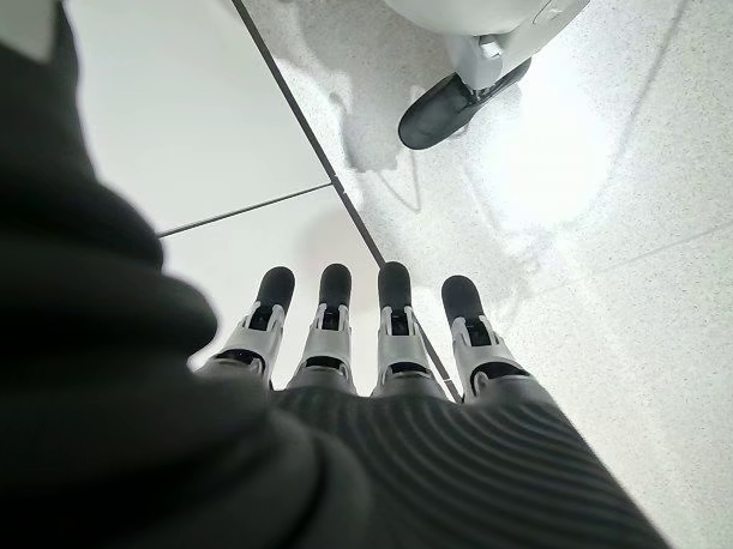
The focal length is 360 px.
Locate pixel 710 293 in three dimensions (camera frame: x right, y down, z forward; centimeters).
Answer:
(44.4, 2.4, 49.3)

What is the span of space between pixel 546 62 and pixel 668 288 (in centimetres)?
33.5

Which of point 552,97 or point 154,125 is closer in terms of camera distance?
point 154,125

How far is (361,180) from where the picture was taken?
1.841ft

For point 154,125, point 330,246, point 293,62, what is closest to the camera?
point 154,125

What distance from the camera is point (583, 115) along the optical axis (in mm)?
470

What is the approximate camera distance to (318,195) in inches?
17.10

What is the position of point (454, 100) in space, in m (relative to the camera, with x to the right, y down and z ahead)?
(0.111, -0.224, 0.473)

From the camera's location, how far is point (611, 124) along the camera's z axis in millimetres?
466

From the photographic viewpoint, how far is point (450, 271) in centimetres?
57.2

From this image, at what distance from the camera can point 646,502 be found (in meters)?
0.604

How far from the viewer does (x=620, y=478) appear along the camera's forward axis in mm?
601

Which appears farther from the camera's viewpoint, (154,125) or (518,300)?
(518,300)

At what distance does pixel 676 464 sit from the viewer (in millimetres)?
573

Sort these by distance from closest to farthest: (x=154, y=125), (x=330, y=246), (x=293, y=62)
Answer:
(x=154, y=125), (x=330, y=246), (x=293, y=62)

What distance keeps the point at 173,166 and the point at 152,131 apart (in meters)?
0.028

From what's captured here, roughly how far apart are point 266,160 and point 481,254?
0.345m

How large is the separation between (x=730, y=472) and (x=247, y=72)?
0.880 meters

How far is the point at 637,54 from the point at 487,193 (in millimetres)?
217

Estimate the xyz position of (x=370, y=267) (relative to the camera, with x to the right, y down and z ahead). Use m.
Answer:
(0.004, -0.009, 0.477)

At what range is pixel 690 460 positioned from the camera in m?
0.565

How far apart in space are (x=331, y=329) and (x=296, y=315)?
18.9 cm
